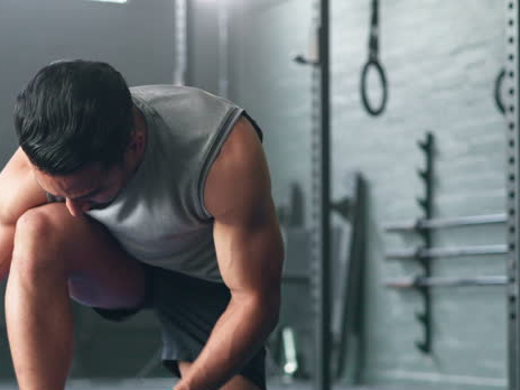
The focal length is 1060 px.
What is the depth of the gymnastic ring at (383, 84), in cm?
452.0
